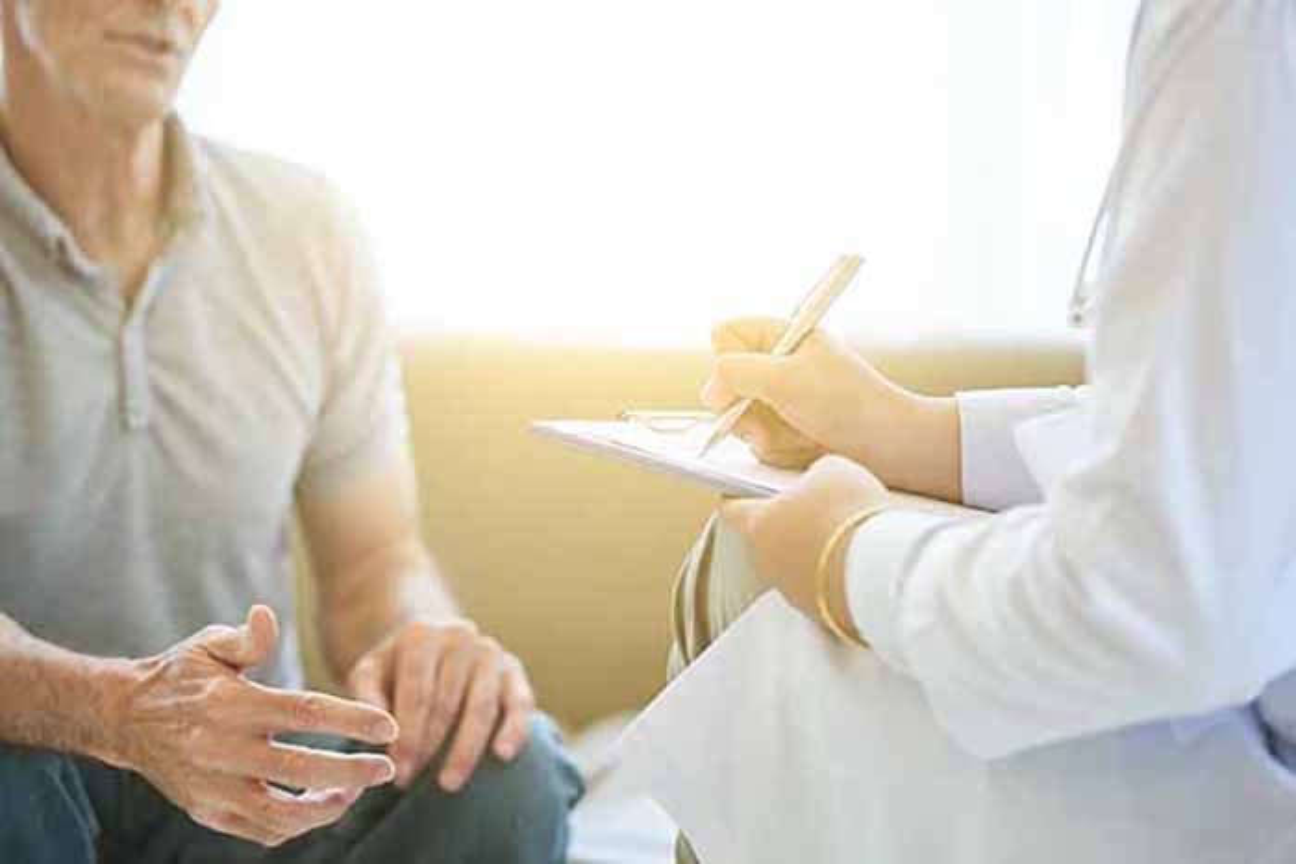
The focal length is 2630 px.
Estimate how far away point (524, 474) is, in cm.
197.0
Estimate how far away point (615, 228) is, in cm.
196.1
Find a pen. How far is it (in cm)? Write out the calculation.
Position in the image: (795, 335)
Endpoints: (698, 457), (856, 256)
Apparent span = sqrt((856 - 698)**2 + (457 - 256)**2) = 256 px
Real span ~ 13.7 cm
Distance from the camera = focal length * real span / apparent span = 2630 * 13.7 / 256 = 140.7 cm
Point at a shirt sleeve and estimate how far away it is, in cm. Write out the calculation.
Position in the image: (354, 370)
Endpoints: (343, 485), (354, 215)
Apparent span = sqrt((354 - 343)**2 + (485 - 215)**2) = 270 px
Real span ~ 17.7 cm
Distance from the camera = focal length * real span / apparent span = 2630 * 17.7 / 270 = 172.4 cm
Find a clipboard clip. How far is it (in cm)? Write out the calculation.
Position in the image: (669, 420)
Endpoints: (617, 419), (713, 422)
Apparent span = sqrt((713 - 617)**2 + (422 - 419)**2) = 96 px
Real span ~ 5.4 cm
Distance from the camera = focal length * real span / apparent span = 2630 * 5.4 / 96 = 147.9 cm
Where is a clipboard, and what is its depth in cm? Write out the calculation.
Position in the image: (689, 465)
Endpoints: (534, 424), (982, 513)
Apparent span = sqrt((982 - 534)**2 + (513 - 424)**2) = 457 px
Real span ~ 23.6 cm
Distance from the camera = focal length * real span / apparent span = 2630 * 23.6 / 457 = 135.8 cm
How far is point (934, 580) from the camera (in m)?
1.153
